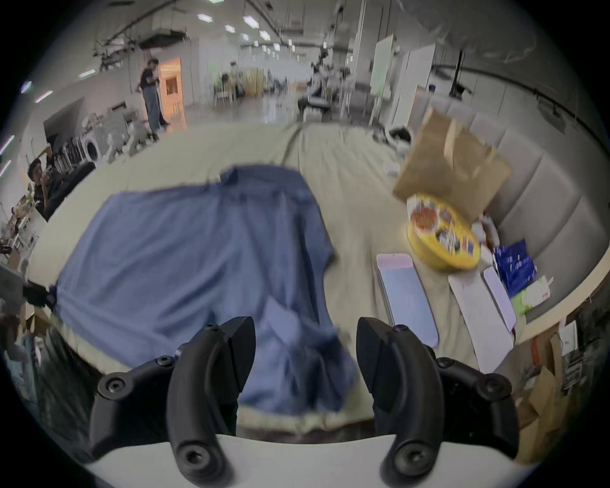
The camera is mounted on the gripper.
Input: Estimate, in the real 3D scene, the distance from point [268, 117] to point [220, 114].
Output: Around 144.8 centimetres.
Input: Tell me if point [298, 349] is farther away than point [259, 281].
Output: no
Input: Give me the depth of point [241, 109].
Output: That's 357.9 centimetres.
Input: From where the camera stands, is point [347, 186] or point [220, 114] closer?
Output: Looks like point [347, 186].
Input: I want to know how far point [415, 285] is from the camera.
Output: I'd estimate 25.2 centimetres.
